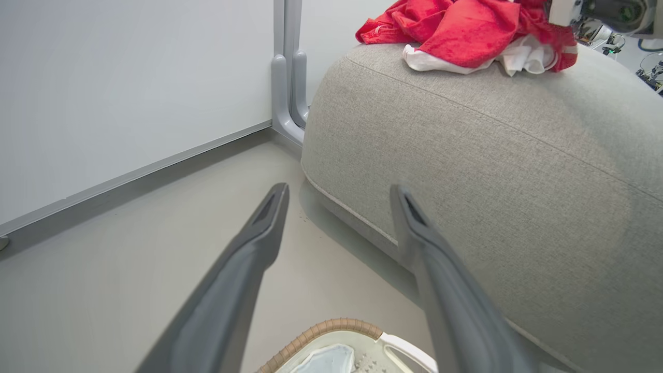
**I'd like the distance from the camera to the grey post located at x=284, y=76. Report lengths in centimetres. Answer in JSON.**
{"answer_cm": 61.6}

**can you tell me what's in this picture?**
two dark gripper fingers point over a plain grey floor, with part of a basket below, white panels behind, and a grey upholstered piece on the right with red and white cloth on top.

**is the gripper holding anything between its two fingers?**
no, there's nothing gripped between the fingers.

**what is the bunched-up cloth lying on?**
it's on top of a big grey padded piece of furniture that looks like a sofa or ottoman.

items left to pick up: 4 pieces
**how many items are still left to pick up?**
4 pieces

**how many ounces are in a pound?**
there are 16 ounces in a pound.

